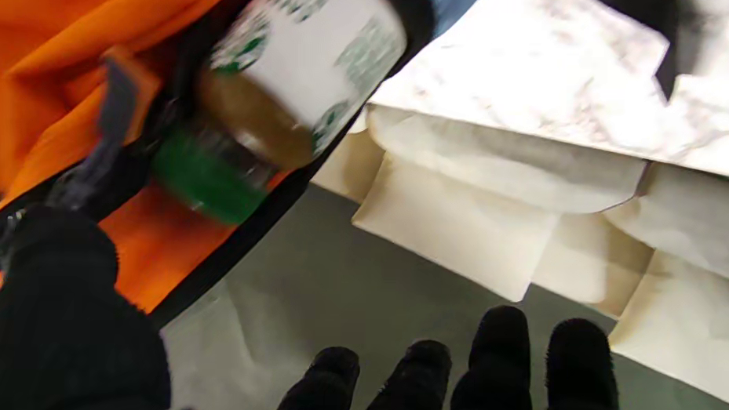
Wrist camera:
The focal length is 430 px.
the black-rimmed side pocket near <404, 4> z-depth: 14 centimetres
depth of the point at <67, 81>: 14 centimetres
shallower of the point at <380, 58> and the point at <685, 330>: The point at <380, 58>
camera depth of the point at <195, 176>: 14 centimetres
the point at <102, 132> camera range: 12 centimetres
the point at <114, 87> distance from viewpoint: 12 centimetres
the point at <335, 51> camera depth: 14 centimetres
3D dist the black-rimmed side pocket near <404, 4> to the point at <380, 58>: 2 centimetres
